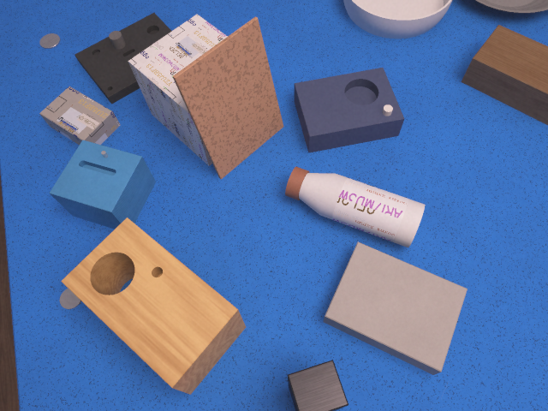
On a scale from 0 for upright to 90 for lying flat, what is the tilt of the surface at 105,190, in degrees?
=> 90
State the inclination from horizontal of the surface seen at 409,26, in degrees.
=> 86
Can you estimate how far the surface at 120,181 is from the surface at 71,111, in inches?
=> 5.1
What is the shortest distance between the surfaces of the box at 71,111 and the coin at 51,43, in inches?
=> 3.8
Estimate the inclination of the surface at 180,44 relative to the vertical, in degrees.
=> 90
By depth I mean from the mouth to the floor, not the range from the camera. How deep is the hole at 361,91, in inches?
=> 0.5
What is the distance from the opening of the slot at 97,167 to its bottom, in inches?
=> 0.3
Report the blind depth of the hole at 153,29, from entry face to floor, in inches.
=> 0.3
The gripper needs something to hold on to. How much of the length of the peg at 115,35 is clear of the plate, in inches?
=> 0.6
